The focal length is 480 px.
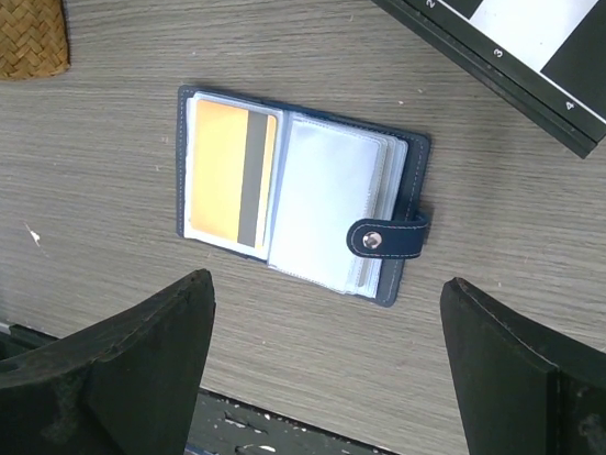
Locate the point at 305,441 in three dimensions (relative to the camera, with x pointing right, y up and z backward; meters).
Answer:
(0.003, -0.158, -0.349)

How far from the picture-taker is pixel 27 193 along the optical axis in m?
0.420

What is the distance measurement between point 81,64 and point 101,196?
9.7cm

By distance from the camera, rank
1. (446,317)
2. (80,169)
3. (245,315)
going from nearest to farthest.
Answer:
(446,317) < (245,315) < (80,169)

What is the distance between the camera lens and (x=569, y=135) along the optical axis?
184 mm

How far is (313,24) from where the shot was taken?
0.261 meters

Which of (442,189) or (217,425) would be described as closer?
(442,189)

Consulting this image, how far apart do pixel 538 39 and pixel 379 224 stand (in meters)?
0.108

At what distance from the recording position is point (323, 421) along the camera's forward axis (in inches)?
13.23

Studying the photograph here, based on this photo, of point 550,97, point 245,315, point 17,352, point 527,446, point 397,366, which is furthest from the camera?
point 17,352

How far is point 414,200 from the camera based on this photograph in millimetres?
256

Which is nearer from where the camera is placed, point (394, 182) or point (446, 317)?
point (446, 317)

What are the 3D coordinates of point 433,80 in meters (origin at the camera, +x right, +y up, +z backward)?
(0.067, 0.075, -0.239)

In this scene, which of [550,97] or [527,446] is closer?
[527,446]

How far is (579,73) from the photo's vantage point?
0.578 feet

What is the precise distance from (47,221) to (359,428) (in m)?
0.308

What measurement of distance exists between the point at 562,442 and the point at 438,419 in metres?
0.245

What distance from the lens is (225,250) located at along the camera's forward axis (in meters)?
0.327

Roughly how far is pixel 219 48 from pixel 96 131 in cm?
12.8

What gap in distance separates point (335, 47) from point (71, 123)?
0.224m

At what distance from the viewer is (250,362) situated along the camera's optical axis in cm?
35.2

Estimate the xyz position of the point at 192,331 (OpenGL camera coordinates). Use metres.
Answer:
(-0.029, -0.028, -0.129)

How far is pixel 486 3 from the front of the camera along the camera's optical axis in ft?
0.608
